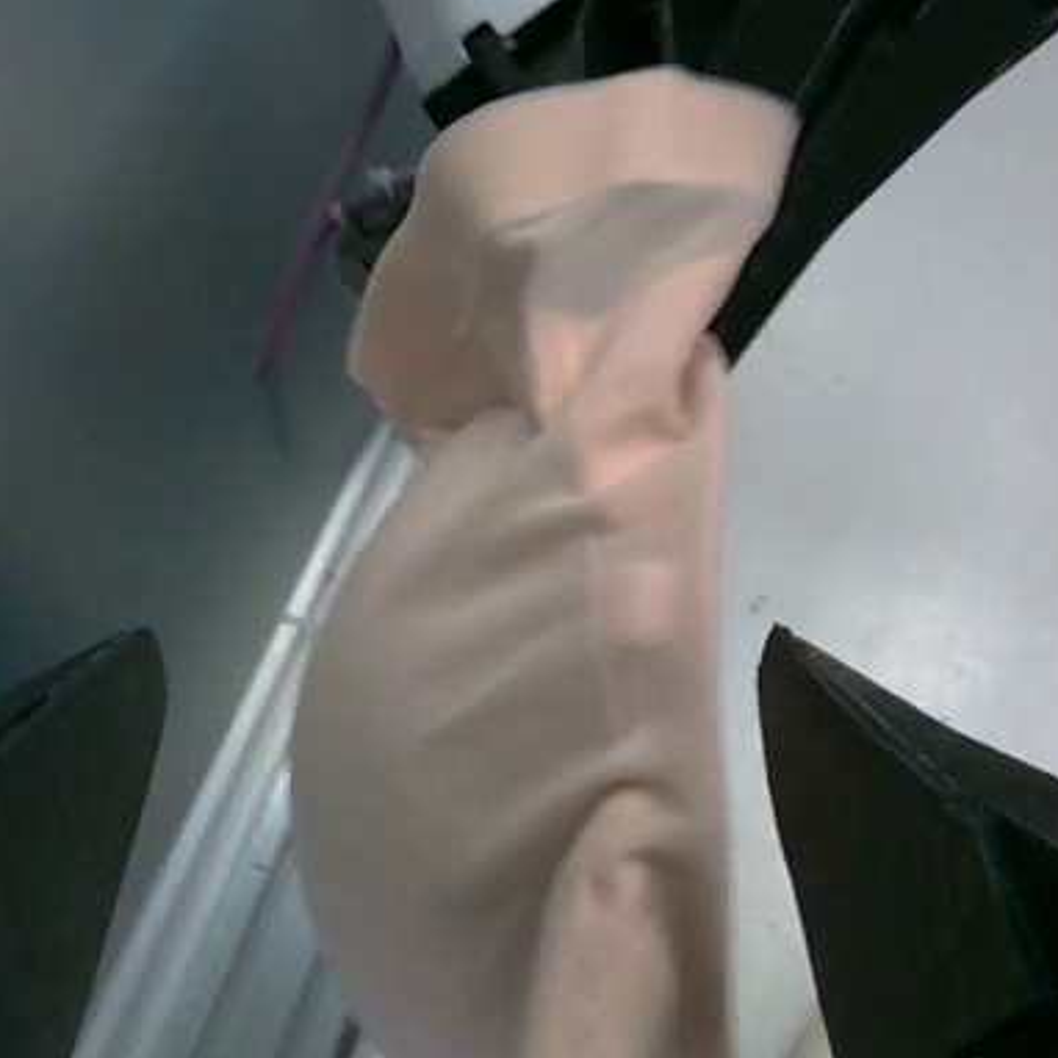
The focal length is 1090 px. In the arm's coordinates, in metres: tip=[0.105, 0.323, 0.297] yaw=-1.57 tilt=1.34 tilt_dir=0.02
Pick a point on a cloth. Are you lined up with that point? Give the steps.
Cloth: pixel (508, 785)
Where the gripper would land, going straight down: (456, 658)
Gap right in the image: about 0.009 m
Gap up in the image: about -0.024 m
Image right, in the arm's axes = (cos(yaw), sin(yaw)) = (cos(-1.57), sin(-1.57)) = (0.001, -1.000)
Image up, in the arm's axes = (-sin(yaw), cos(yaw)) = (1.000, 0.001)
Move = gap right * image right + gap up * image up = 0.009 * (0.001, -1.000) + (-0.024) * (1.000, 0.001) = (-0.024, -0.009) m
Target = tip + move = (0.105, 0.323) + (-0.024, -0.009) = (0.081, 0.314) m
Distance to move = sqrt((-0.024)^2 + (-0.009)^2) = 0.026 m
Lined up (within 0.02 m)? 0.026 >= 0.02, so no
